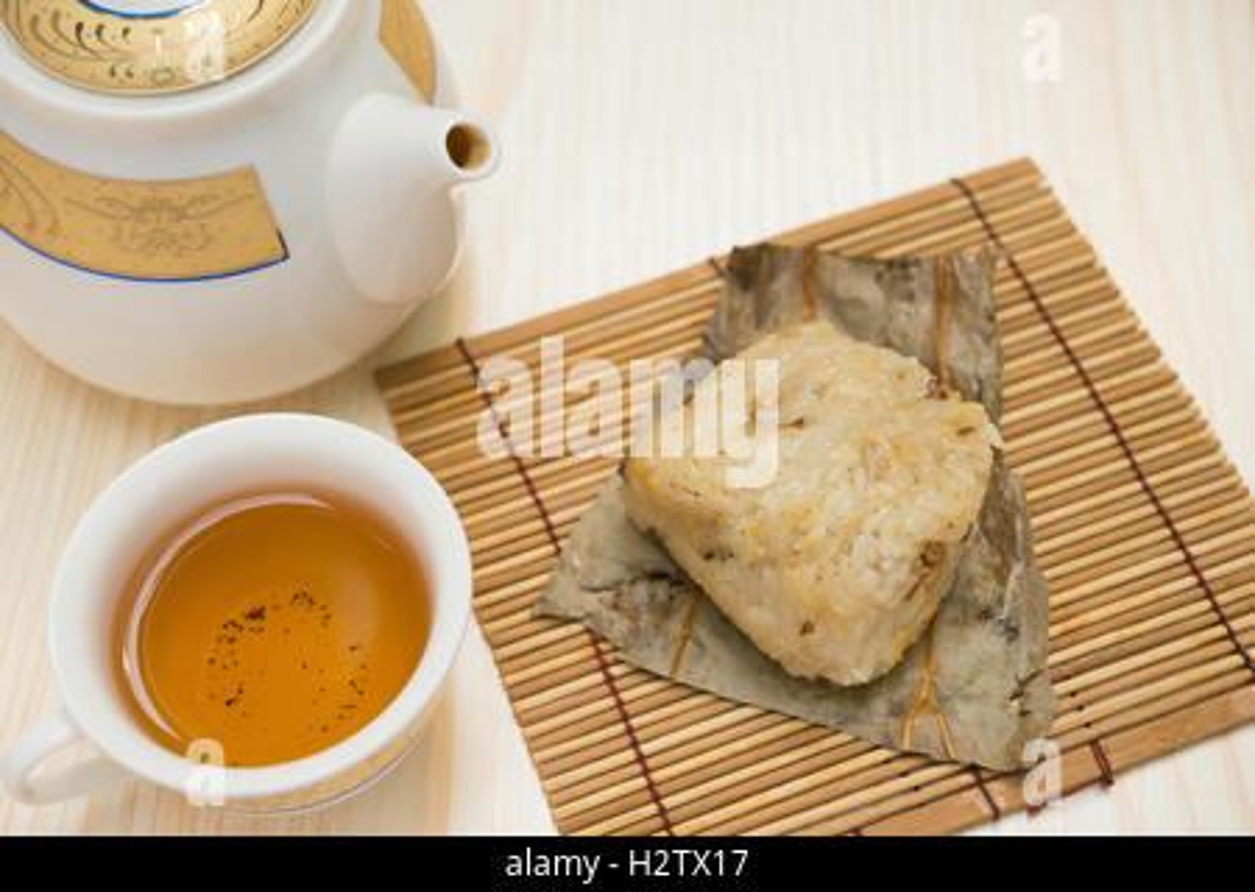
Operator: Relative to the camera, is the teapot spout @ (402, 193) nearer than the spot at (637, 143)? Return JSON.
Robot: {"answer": true}
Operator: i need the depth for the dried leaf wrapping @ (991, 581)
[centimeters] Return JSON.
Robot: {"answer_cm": 47.0}
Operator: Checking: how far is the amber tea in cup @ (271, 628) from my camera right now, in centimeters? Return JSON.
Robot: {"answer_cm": 44.2}
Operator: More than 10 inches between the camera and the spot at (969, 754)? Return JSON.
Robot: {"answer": true}
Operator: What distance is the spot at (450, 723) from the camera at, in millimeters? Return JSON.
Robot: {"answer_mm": 469}
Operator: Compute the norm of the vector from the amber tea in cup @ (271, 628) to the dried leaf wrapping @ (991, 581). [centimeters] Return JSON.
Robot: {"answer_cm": 16.2}
